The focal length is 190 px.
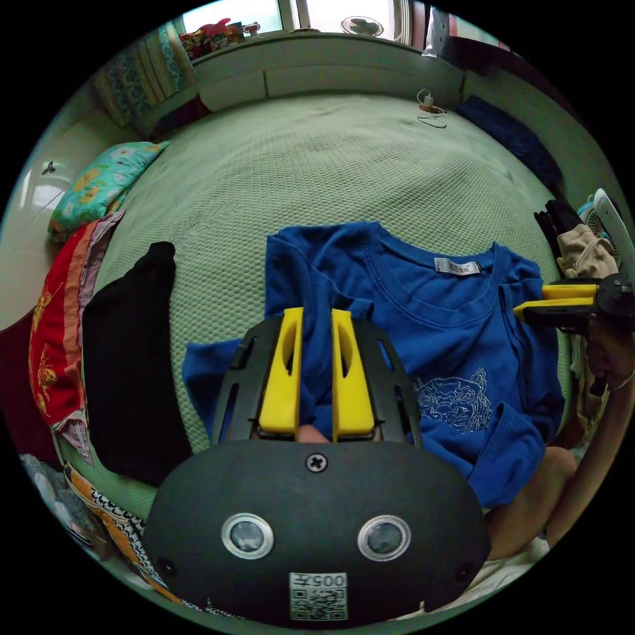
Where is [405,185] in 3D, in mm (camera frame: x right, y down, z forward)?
(131, -210, 222)

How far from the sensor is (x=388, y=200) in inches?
8.35

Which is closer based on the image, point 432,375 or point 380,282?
point 432,375

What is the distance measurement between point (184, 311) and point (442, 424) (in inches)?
11.96

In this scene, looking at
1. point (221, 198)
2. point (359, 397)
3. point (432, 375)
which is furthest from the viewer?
point (221, 198)

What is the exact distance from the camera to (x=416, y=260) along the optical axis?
0.188 meters

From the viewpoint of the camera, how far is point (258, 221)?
0.208 m

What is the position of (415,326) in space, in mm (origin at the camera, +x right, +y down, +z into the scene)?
(100, 4, 179)

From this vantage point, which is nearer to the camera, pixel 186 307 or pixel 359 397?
pixel 359 397

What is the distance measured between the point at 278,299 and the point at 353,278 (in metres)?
0.082

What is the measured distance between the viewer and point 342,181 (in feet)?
0.744

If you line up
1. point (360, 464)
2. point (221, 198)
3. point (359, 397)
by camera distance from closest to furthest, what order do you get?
point (360, 464) < point (359, 397) < point (221, 198)

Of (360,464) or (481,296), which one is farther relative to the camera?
(481,296)

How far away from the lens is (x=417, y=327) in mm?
179

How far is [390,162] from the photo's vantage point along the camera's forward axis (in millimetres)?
244

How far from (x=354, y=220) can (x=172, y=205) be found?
1.161ft

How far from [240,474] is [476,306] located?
0.250 m

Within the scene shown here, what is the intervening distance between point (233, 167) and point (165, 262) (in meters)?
0.243

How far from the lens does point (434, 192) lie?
0.718ft

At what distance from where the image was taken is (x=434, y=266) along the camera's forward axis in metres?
0.185

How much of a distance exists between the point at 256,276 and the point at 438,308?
0.196 metres

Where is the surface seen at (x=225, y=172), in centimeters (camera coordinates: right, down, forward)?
(-18.0, -28.3, 25.5)

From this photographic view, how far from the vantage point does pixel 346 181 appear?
0.227 m
